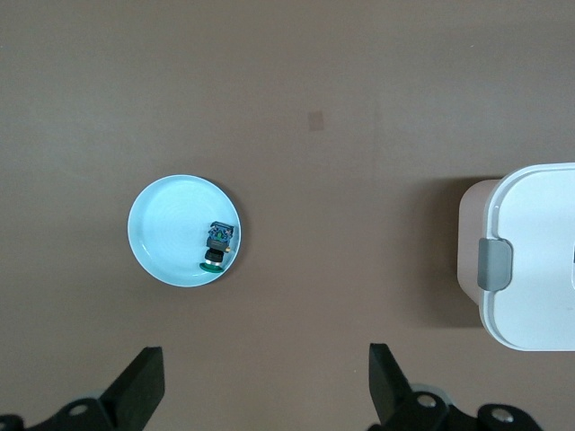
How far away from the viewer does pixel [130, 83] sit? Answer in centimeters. 54.5 centimeters, roughly.
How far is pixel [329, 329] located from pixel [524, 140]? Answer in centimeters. 43.9 centimeters
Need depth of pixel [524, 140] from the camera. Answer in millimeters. About 545 millimeters from the camera.
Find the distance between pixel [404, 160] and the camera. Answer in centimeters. I'd say 55.4 centimeters.
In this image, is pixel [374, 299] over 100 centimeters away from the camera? no
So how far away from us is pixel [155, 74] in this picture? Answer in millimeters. Around 543 millimeters.
